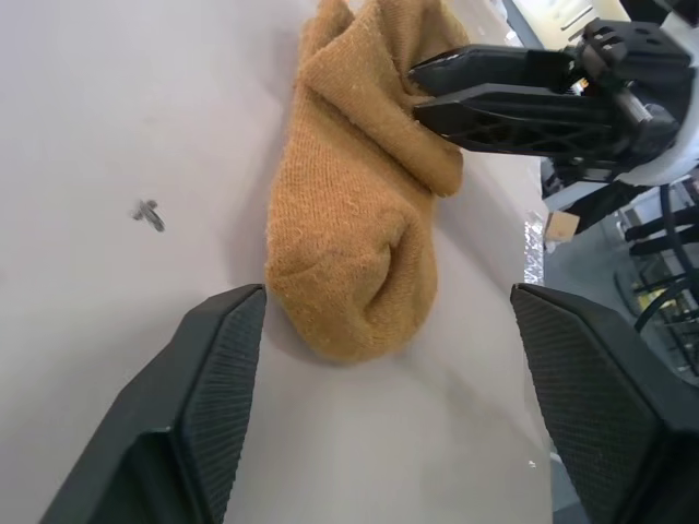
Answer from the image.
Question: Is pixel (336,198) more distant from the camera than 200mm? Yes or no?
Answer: no

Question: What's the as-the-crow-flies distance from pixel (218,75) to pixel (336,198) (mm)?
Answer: roughly 61mm

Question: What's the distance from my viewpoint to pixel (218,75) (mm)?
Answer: roughly 142mm

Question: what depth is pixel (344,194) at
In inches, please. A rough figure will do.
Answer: roughly 5in

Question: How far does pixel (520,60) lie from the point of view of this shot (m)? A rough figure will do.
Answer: roughly 0.19m

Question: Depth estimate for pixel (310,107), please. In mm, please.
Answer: roughly 154mm

